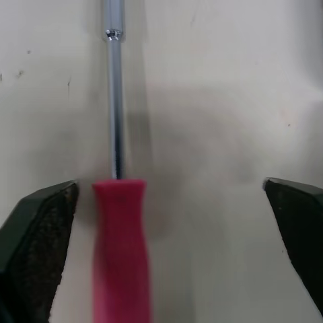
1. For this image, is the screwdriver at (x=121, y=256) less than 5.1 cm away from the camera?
No
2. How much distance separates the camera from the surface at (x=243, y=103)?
11.8 cm
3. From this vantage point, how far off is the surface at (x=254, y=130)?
11.9 cm
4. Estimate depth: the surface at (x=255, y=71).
12.1 cm
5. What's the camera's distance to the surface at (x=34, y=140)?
9.9 cm
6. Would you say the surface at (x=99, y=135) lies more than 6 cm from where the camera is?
Yes
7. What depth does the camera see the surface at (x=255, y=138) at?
11.9 cm
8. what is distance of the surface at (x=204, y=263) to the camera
11.1 cm
